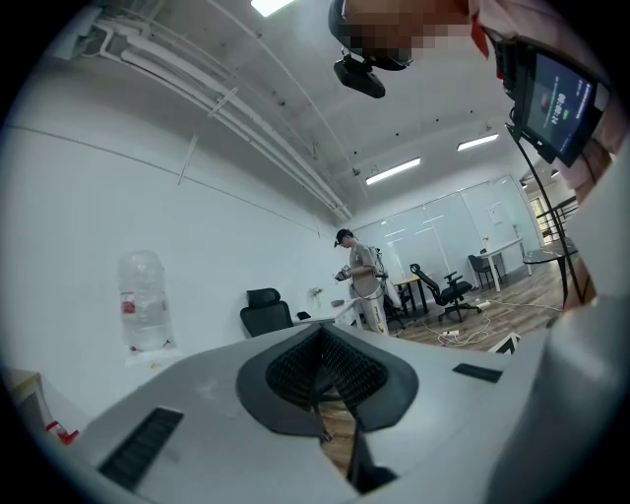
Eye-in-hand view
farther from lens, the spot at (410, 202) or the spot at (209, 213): the spot at (410, 202)
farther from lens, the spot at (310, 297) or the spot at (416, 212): the spot at (416, 212)
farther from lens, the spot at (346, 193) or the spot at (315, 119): the spot at (346, 193)
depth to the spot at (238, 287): 1.17 meters
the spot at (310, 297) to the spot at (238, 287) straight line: 1.10 meters
